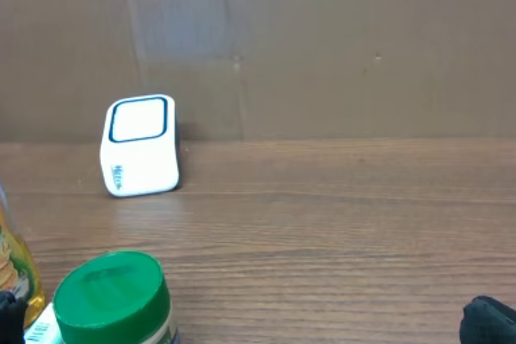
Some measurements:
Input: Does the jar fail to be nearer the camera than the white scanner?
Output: No.
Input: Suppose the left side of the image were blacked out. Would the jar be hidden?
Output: Yes.
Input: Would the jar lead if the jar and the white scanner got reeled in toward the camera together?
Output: Yes.
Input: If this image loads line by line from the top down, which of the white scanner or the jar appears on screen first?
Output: The white scanner.
